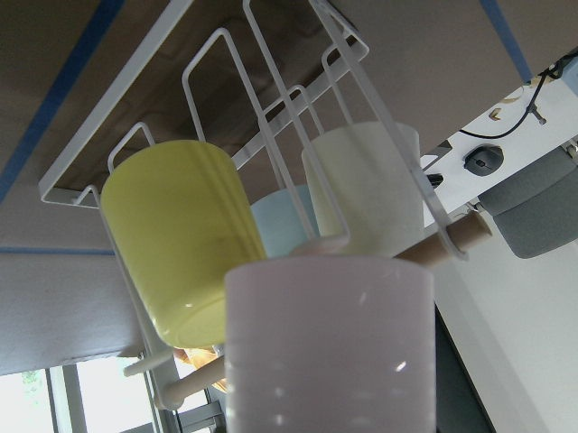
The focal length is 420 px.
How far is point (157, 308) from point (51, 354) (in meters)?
0.596

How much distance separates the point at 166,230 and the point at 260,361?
0.090m

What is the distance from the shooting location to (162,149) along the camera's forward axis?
0.200 m

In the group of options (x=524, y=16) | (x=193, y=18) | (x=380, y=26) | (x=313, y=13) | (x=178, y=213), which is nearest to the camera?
(x=178, y=213)

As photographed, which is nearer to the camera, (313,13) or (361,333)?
(361,333)

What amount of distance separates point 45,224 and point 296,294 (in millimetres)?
323

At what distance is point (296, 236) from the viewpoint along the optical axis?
0.896ft

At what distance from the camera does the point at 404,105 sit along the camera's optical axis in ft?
1.310

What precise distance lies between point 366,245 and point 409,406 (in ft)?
0.402

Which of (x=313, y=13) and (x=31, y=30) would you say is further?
(x=313, y=13)

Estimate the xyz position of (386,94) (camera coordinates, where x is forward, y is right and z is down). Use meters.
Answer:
(0.373, 0.086, -0.108)

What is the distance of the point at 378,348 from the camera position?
105 mm

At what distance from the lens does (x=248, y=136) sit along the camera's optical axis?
1.152 ft

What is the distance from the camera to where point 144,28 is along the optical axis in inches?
9.08

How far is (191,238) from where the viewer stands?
0.587 ft

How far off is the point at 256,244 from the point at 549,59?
1.324 feet

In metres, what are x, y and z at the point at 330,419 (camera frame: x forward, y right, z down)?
(0.101, 0.010, 0.049)

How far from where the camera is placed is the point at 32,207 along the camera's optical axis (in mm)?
328

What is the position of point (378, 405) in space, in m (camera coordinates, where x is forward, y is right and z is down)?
(0.102, 0.022, 0.047)

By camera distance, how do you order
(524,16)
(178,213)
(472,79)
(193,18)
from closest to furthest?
(178,213) → (193,18) → (524,16) → (472,79)

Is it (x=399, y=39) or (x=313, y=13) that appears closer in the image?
(x=313, y=13)

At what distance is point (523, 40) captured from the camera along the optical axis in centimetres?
37.8

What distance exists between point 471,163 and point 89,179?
754 mm
